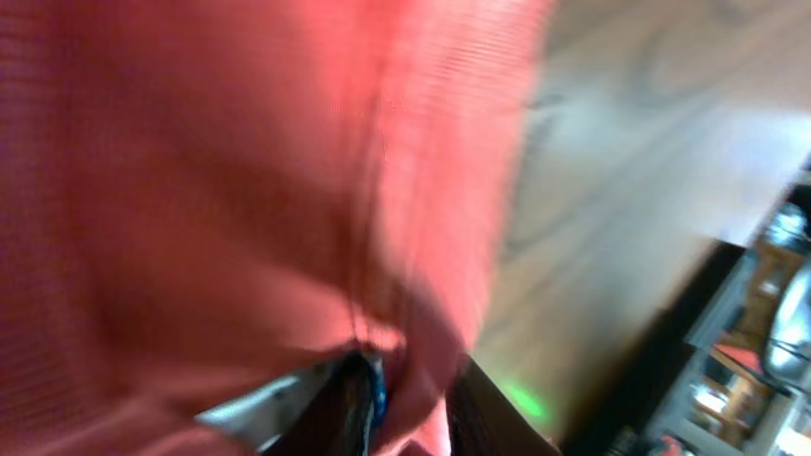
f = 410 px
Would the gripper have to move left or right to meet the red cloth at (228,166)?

Looks like left.

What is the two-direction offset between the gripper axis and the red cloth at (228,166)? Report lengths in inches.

Move the gripper 1.4 in left and 1.9 in up.

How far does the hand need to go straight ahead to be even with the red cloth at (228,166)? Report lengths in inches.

0.4 in ahead.

